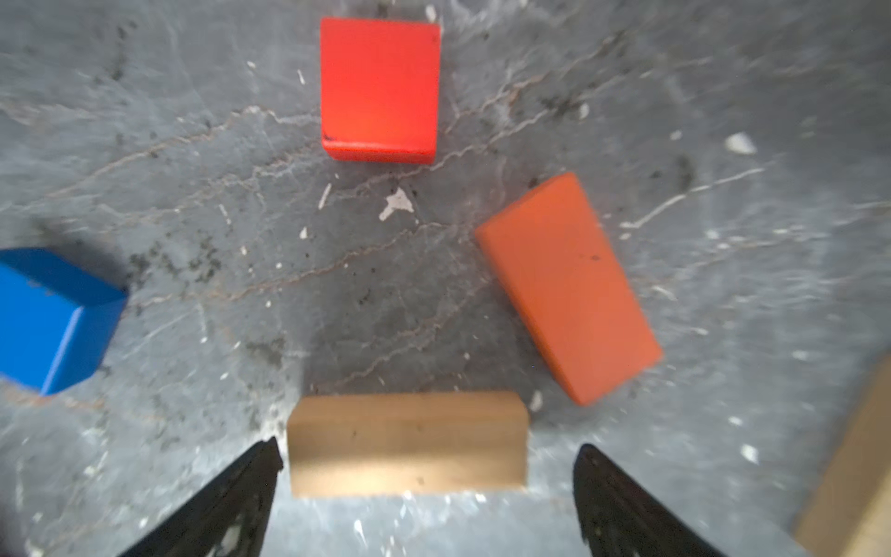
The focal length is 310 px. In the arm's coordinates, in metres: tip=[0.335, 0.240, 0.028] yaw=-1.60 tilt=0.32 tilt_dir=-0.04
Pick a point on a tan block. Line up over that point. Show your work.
Tan block: at (406, 465)
Going straight down, the gripper lands at: (422, 452)
Error right in the image ≈ -0.005 m
Error up in the image ≈ -0.005 m
Image right, in the arm's axes = (cos(yaw), sin(yaw)) = (cos(-1.60), sin(-1.60)) = (-0.029, -1.000)
Image up, in the arm's axes = (-sin(yaw), cos(yaw)) = (1.000, -0.029)
Move = error right * image right + error up * image up = -0.005 * (-0.029, -1.000) + (-0.005) * (1.000, -0.029) = (-0.005, 0.005) m
Goal = tip + move = (0.335, 0.240) + (-0.005, 0.005) = (0.330, 0.245) m
Distance to move = sqrt((-0.005)^2 + 0.005^2) = 0.007 m
Lined up to begin with (within 0.02 m)? 0.007 < 0.02, so yes
